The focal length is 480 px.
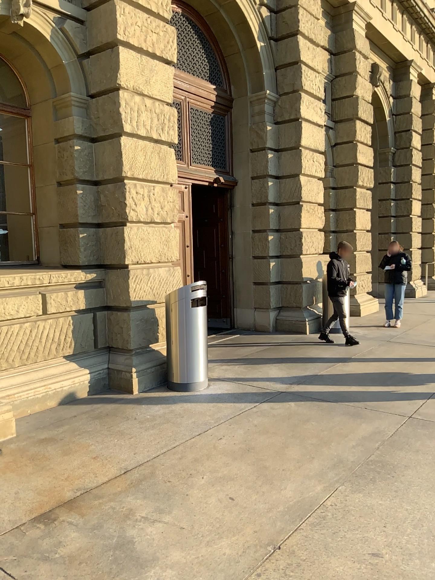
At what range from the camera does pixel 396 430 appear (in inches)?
164

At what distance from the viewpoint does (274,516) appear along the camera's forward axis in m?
2.92

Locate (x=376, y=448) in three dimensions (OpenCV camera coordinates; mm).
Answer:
(1275, 1318, 3844)

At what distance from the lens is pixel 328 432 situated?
4.20m

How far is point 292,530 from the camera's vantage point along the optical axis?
2789mm

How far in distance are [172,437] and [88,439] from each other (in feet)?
2.38

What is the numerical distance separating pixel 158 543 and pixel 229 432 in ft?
5.39

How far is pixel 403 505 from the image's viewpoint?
3.03 meters

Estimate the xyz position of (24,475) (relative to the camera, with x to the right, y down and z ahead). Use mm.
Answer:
(-1411, 1415, 3543)

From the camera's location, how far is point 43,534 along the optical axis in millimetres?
2809

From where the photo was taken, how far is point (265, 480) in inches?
133

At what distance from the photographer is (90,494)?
10.6 ft

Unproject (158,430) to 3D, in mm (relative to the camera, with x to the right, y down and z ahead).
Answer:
(-527, 1334, 4371)

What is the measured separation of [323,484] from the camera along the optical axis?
130 inches
